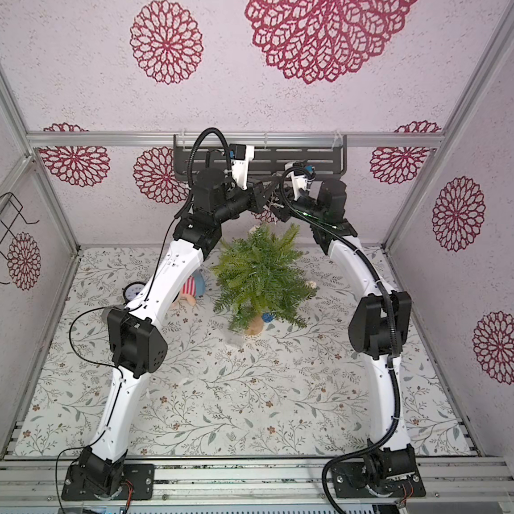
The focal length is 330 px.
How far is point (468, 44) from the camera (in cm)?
78.9
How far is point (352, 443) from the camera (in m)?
0.812
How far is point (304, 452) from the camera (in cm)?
80.0
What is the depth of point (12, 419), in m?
0.891
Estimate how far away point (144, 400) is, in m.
0.881
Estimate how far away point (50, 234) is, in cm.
112.6
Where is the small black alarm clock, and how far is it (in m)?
(132, 289), 1.075 m
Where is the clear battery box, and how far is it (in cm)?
(230, 337), 96.2 cm
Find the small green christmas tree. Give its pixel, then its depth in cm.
(259, 275), 76.4 cm
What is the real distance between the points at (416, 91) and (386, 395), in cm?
77.6
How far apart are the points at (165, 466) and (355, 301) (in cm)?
74.2
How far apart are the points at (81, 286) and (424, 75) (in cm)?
115.9
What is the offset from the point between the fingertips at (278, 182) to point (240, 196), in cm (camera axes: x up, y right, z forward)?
-4.7, -9.3, -5.9
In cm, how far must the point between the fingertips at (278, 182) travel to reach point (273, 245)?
14.8
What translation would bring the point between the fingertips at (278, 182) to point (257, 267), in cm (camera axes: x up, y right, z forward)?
-20.0, -5.1, -0.6
